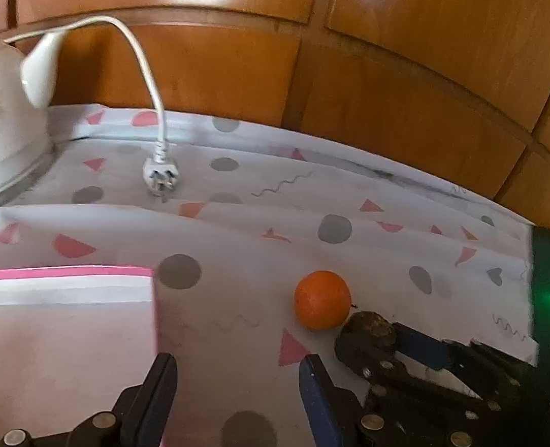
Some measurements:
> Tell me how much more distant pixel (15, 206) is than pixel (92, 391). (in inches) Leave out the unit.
2.9
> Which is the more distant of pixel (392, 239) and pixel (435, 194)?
pixel (435, 194)
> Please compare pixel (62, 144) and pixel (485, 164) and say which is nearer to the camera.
pixel (62, 144)
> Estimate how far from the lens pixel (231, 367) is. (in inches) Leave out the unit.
6.4
